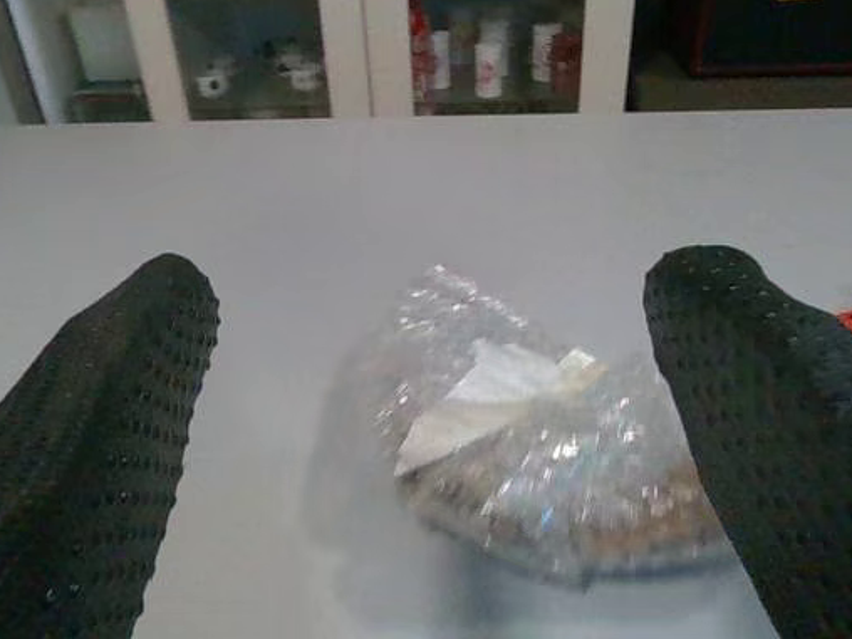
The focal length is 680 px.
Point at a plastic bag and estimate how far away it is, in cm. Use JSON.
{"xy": [540, 453], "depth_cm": 18.5}
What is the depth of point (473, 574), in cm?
19.9
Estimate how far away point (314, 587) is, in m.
0.20
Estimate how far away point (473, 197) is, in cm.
43.1
